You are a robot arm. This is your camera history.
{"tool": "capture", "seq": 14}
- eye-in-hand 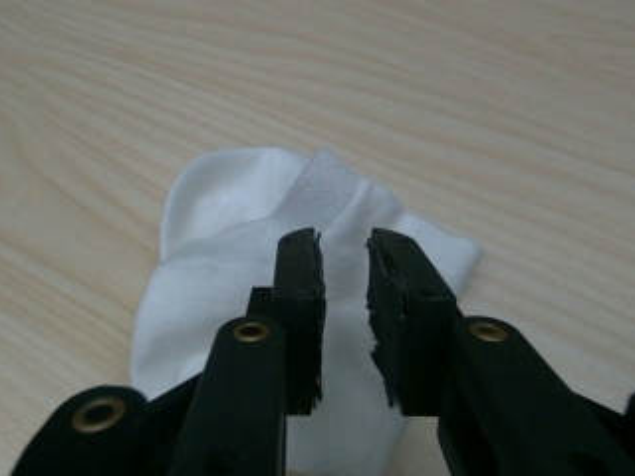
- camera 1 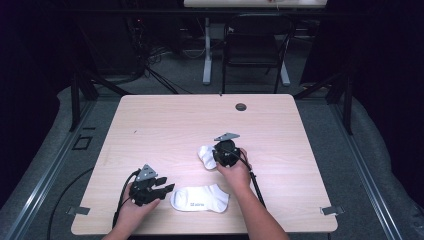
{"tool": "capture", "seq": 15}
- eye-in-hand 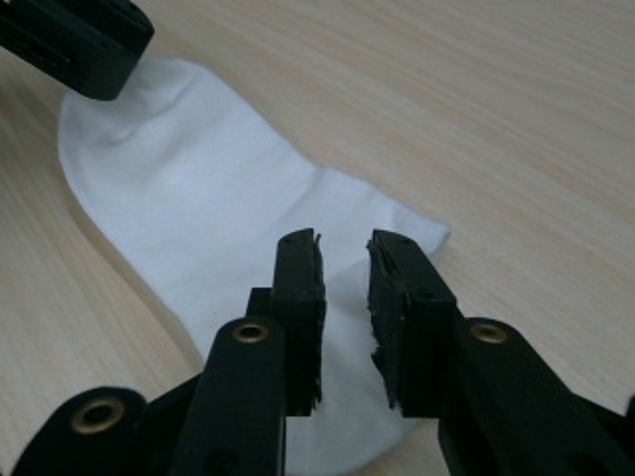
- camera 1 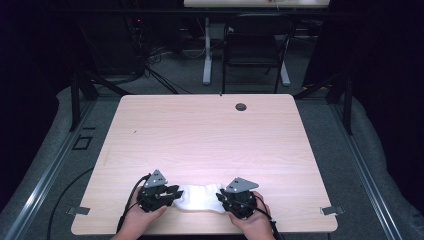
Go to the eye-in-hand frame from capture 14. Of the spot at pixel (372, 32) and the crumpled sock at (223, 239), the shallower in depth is the crumpled sock at (223, 239).
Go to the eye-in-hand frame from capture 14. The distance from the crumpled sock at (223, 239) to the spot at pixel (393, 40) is 0.136 m.
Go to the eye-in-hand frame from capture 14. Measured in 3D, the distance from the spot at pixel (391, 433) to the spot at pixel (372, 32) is 0.179 m.
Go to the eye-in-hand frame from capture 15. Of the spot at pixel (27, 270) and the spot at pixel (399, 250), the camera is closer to the spot at pixel (399, 250).
